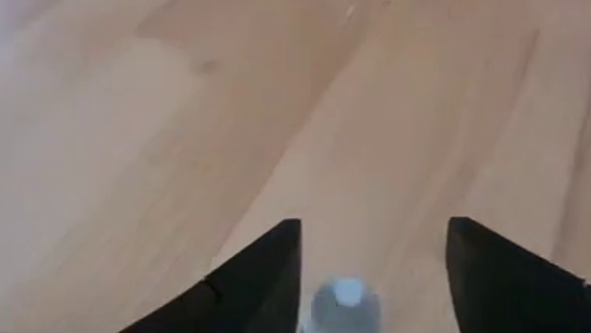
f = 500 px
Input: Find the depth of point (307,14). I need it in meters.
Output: 0.233 m
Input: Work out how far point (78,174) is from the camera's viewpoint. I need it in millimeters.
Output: 176 mm
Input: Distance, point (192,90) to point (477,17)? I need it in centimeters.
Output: 13.6 cm
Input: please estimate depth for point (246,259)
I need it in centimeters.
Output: 8.4 cm
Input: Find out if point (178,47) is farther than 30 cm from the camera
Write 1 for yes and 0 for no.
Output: 0
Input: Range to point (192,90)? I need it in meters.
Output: 0.202 m
